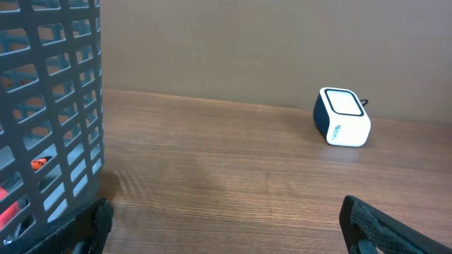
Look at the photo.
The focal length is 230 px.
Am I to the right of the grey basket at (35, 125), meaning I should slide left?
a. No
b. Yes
b
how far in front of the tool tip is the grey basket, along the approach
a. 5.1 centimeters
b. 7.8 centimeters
b
